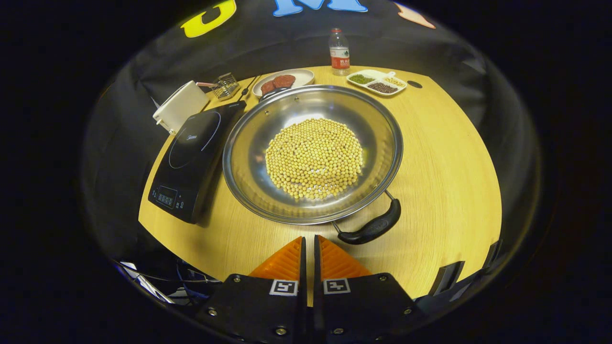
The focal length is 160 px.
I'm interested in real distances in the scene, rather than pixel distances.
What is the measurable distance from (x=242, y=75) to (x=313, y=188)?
72.3cm

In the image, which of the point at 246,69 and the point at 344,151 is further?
the point at 246,69

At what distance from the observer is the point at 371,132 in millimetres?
228

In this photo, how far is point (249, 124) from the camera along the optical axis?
0.850 feet

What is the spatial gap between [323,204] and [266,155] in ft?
0.467

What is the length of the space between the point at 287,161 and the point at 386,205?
0.589 feet

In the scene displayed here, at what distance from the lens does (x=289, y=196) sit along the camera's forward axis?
22.7 centimetres

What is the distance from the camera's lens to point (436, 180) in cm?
19.7

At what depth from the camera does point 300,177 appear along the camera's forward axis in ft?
0.789

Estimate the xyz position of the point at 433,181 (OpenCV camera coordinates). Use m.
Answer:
(0.219, 0.011, 0.198)

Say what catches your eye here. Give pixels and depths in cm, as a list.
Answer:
- divided dish (378, 82): 34.1 cm
- plate (306, 75): 42.5 cm

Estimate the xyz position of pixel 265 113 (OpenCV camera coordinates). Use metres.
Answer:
(-0.083, -0.141, 0.275)

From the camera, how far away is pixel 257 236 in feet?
0.723

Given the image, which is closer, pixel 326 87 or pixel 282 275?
pixel 282 275

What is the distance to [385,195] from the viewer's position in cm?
20.9

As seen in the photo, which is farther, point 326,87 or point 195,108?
point 195,108

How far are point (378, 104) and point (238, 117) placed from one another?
12.38 inches

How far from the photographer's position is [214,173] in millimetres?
299
